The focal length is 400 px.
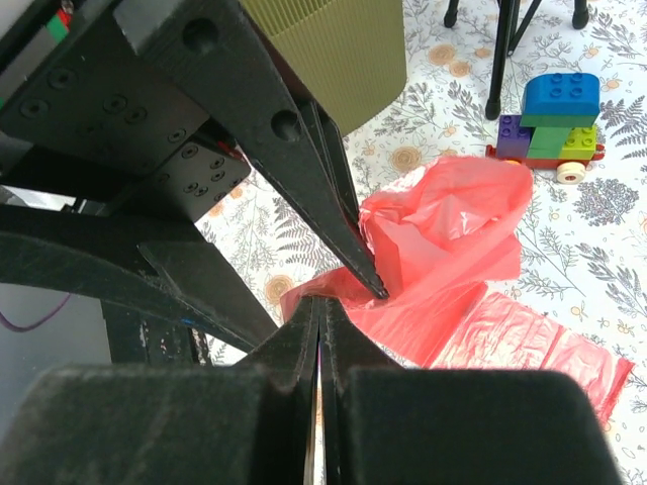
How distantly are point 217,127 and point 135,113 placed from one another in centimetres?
3.7

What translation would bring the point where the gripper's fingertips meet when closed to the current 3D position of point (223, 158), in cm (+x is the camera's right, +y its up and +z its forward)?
(-3.7, 5.3, 0.3)

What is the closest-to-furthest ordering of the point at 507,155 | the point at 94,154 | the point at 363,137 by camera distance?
the point at 94,154, the point at 507,155, the point at 363,137

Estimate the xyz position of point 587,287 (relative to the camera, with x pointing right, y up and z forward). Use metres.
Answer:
(0.270, -0.042, 0.403)

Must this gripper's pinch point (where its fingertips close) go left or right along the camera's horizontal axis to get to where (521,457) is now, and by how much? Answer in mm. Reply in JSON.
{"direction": "right", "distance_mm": 16}

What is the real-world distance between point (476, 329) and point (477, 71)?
358 mm

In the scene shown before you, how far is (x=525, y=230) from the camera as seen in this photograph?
0.444m

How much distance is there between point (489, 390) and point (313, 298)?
0.103 metres

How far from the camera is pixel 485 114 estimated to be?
0.511 m

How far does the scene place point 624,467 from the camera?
34.2cm

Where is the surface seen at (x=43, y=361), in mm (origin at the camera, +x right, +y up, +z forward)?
(-414, -169, 581)

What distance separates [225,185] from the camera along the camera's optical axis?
17.2 centimetres

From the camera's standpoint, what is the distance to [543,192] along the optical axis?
0.454 meters

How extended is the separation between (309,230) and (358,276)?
1.251 feet

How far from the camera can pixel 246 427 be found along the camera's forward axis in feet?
0.108

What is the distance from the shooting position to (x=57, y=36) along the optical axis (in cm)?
8.6

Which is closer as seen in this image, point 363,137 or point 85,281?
point 85,281

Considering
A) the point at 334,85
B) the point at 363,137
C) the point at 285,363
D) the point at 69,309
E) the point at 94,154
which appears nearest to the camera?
the point at 285,363

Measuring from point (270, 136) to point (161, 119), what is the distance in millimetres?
35

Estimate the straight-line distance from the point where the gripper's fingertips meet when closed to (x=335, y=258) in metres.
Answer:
0.352

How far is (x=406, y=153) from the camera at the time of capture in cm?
52.8

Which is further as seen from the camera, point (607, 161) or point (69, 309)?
point (69, 309)

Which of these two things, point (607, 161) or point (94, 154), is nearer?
point (94, 154)

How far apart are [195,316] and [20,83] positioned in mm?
83

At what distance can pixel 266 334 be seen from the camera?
0.159 m

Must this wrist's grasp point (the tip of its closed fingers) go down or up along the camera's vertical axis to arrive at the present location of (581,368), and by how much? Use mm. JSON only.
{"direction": "down", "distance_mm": 98}

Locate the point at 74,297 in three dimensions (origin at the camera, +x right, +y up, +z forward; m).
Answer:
(-0.387, -0.079, 0.610)
